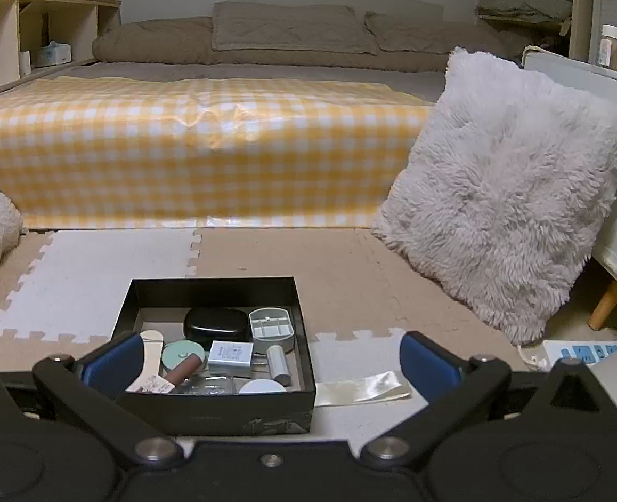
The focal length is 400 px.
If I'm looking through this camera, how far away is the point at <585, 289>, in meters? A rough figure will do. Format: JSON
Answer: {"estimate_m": 0.61}
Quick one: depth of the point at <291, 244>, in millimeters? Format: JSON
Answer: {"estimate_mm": 687}
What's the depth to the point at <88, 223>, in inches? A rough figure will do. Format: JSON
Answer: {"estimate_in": 27}
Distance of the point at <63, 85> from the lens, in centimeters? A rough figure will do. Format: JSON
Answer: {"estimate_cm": 80}
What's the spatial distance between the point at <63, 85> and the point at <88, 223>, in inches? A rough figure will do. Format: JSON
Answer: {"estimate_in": 17}
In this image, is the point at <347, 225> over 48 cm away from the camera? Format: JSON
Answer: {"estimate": true}
